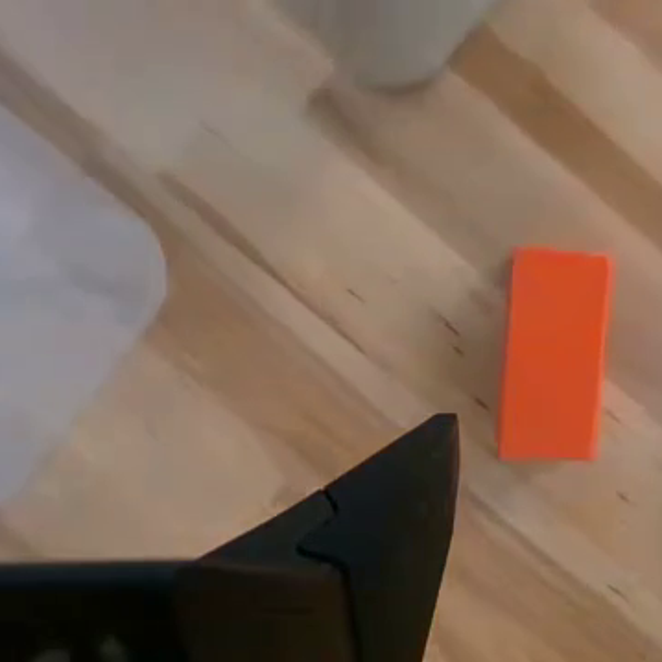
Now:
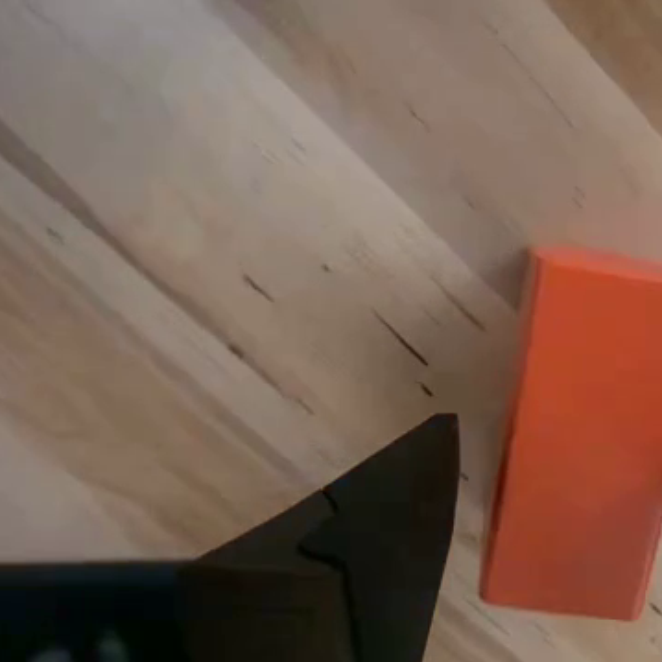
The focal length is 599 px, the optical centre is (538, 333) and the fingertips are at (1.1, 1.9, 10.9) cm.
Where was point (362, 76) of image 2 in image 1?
[413, 170]
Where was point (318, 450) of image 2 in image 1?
[397, 399]
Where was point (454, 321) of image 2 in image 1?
[472, 305]
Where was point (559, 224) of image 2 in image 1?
[528, 240]
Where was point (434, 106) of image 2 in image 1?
[454, 181]
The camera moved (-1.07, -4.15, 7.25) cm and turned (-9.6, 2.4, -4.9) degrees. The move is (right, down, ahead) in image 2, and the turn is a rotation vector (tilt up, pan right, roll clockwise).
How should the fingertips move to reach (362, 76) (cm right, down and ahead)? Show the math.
In image 1: (413, 170)
Lens distortion: small
Without the rotation = (413, 170) rotated by (9.6, -2.4, 4.9) degrees = (398, 42)
Shift in x = 398 - 362 = 36 px
Pixels from centre = 398 - 538 = -140 px
Depth = (focal length * move right - pixels from centre * move ahead) / shift = (599 * (-1.07) - (-140) * 7.25) / 36 = (-640.93 - (-1015)) / 36 = 374.07 / 36 = 10.4 cm
Right of the camera = (x - centre x) * depth / focal length = (362 - 538) * 10.4 / 599 = -3.1 cm
Down from the camera = (y - centre y) * depth / focal length = (76 - 333) * 10.4 / 599 = -4.5 cm
From the fingertips = (right, down, depth) - fingertips = (-3.1, -4.5, 10.4) - (1.1, 1.9, 10.9) = (-4.2, -6.4, -0.5) cm
Would the fingertips close on that exact spot? no
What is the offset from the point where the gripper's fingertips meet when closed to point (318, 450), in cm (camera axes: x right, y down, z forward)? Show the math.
In image 1: (397, 399)
Lens distortion: small
Without the rotation = (397, 399) rotated by (9.6, -2.4, 4.9) degrees = (370, 285)
Shift in y = 285 - 450 = -165 px
Pixels from centre = 285 - 333 = -48 px
Depth = (focal length * move down - pixels from centre * move ahead) / shift = (599 * (-4.15) - (-48) * 7.25) / (-165) = (-2485.85 - (-348)) / (-165) = -2137.85 / (-165) = 13.0 cm
Right of the camera = (x - centre x) * depth / focal length = (318 - 538) * 13.0 / 599 = -4.8 cm
Down from the camera = (y - centre y) * depth / focal length = (450 - 333) * 13.0 / 599 = 2.5 cm
From the fingertips = (right, down, depth) - fingertips = (-4.8, 2.5, 13.0) - (1.1, 1.9, 10.9) = (-5.9, 0.6, 2.1) cm
Would the fingertips close on that exact spot? no
